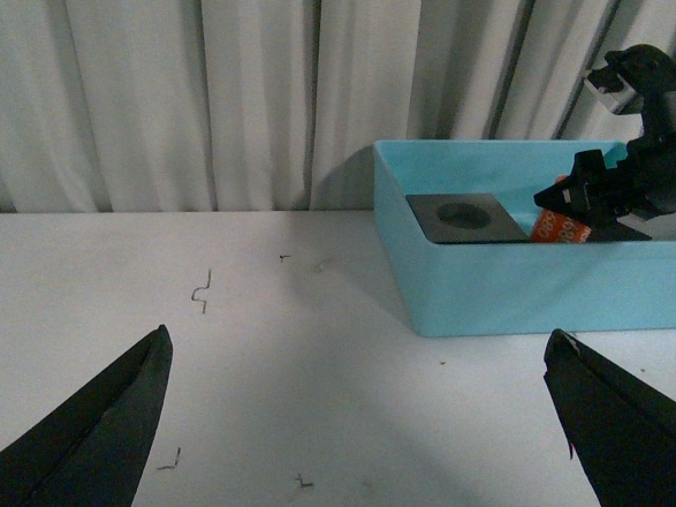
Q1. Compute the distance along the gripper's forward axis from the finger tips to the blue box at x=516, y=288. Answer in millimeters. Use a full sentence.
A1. Projected onto the approach axis, the distance from the fingertips to the blue box at x=516, y=288 comes to 234 mm.

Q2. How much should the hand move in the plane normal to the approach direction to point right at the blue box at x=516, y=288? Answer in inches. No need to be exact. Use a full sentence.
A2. The alignment correction needed for the blue box at x=516, y=288 in gripper coordinates is 7 in to the right and 6 in down.

